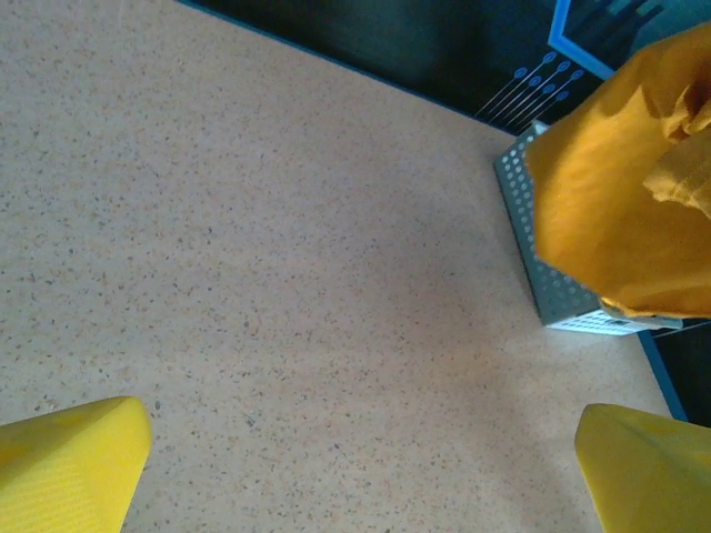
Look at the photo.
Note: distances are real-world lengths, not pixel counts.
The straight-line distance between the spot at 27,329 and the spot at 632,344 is 75.0 cm.
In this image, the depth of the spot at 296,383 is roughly 33.9 cm.
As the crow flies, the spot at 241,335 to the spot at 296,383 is 5.7 cm.
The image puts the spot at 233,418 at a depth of 30.2 cm.
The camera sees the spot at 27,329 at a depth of 25.9 cm.
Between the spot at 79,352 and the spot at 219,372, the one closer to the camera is the spot at 79,352.
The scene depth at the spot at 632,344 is 66.1 cm.
